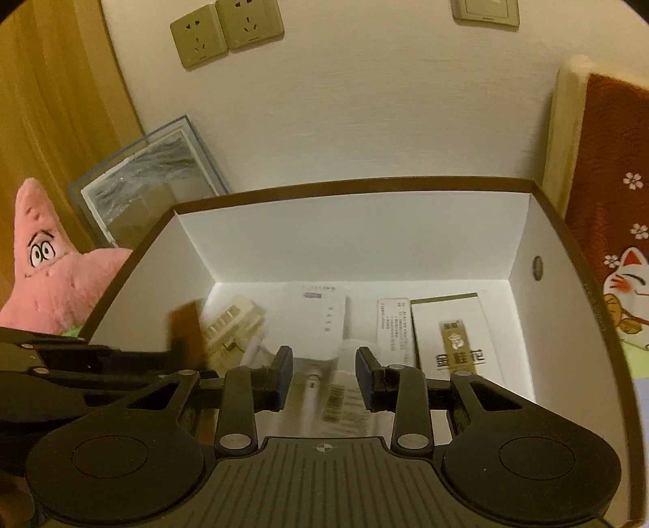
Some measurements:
Who's farther from the camera here, the white router @ (324, 321) or the white tube @ (310, 399)? white router
Pixel (243, 217) or pixel (416, 108): which one is nearer the camera? pixel (243, 217)
Does pixel (268, 50) sit beyond the 20 centimetres mark from the camera? Yes or no? yes
What's the camera's distance to pixel (197, 228) in centimetres? Leave out the unit. 29.1
If I'm looking through this camera, how far away is pixel (570, 253) in centimetres? Leave out the unit. 14.5
